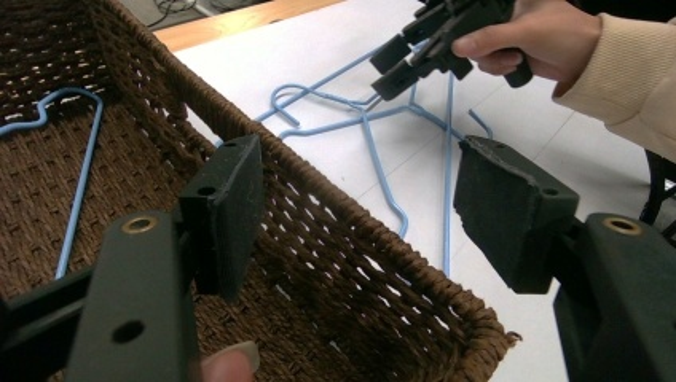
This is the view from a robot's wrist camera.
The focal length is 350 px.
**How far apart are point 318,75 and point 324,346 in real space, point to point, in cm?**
31.6 cm

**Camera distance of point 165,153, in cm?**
29.8 cm

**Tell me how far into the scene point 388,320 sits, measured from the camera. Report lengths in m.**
0.159 m

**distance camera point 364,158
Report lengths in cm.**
34.0 cm

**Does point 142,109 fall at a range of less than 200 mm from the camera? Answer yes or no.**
No

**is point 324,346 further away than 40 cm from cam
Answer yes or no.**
No

